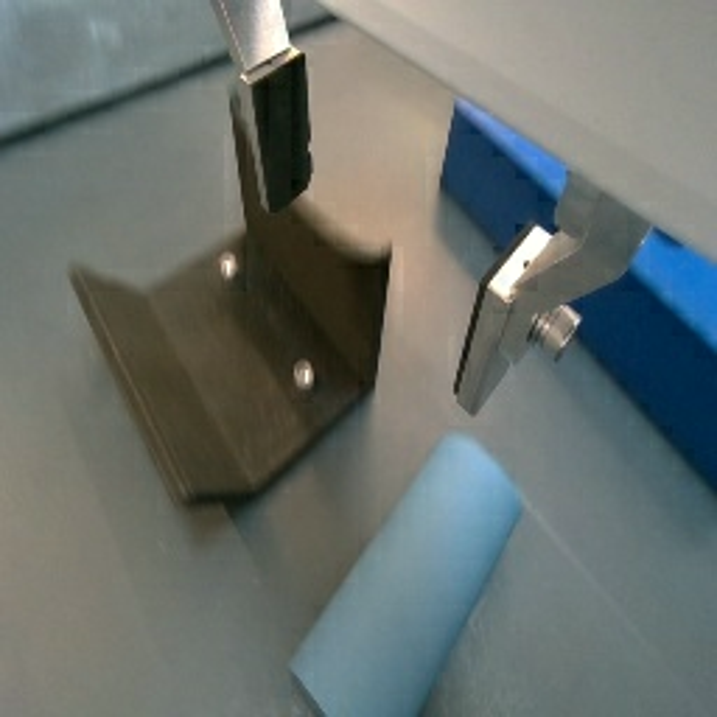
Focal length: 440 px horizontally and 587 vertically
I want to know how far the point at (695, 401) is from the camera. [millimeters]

approximately 211 mm

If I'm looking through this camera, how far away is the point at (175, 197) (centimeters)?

approximately 30.3 cm

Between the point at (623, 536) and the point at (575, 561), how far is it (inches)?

approximately 1.1 in

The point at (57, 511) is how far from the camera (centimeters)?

approximately 19.8 cm

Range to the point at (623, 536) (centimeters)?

approximately 20.5 cm

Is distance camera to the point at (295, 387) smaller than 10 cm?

no

